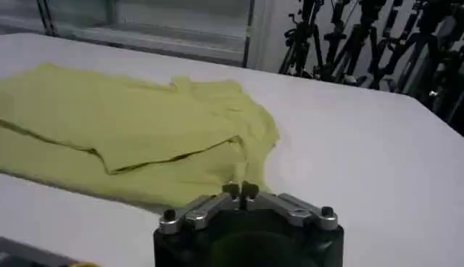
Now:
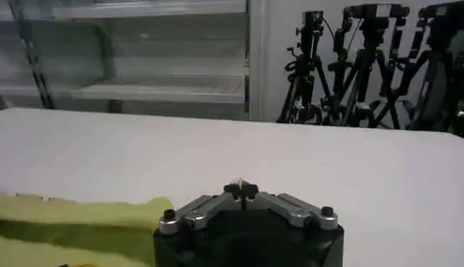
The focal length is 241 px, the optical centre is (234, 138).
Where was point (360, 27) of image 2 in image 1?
[360, 2]
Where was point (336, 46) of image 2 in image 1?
[334, 17]
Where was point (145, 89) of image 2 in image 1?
[149, 38]
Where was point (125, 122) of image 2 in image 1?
[137, 58]
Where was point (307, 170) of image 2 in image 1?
[289, 104]
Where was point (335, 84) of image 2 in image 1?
[328, 54]
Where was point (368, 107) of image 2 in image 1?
[355, 80]
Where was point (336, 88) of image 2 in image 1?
[329, 59]
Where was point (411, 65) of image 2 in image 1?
[400, 46]
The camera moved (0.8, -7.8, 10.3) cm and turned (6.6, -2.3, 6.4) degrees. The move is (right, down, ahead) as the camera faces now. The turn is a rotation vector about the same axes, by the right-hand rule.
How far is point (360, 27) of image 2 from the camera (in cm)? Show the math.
In image 1: (360, 2)
Lens distortion: small
With the camera's turn undone = (360, 2) rotated by (-6.6, 2.3, -6.4) degrees = (351, 21)
Shift in x = 351 - 360 = -9 px, too small to triangulate
Depth ≈ 104.5 cm
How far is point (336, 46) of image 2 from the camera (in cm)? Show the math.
In image 1: (334, 17)
Lens distortion: small
With the camera's turn undone = (334, 17) rotated by (-6.6, 2.3, -6.4) degrees = (328, 38)
Shift in x = 328 - 336 = -8 px, too small to triangulate
Depth ≈ 102.2 cm
